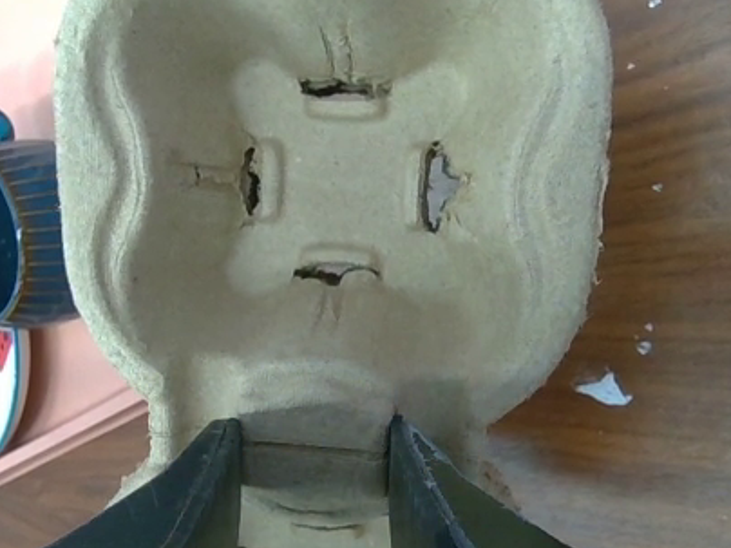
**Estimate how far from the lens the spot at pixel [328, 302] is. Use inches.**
6.1 in

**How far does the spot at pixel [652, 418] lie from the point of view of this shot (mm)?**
244 mm

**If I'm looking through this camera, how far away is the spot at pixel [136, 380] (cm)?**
14.6 cm

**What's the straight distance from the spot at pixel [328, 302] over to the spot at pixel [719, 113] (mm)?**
143 mm

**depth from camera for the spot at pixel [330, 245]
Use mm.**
158 mm

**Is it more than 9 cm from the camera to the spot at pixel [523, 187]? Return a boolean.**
true

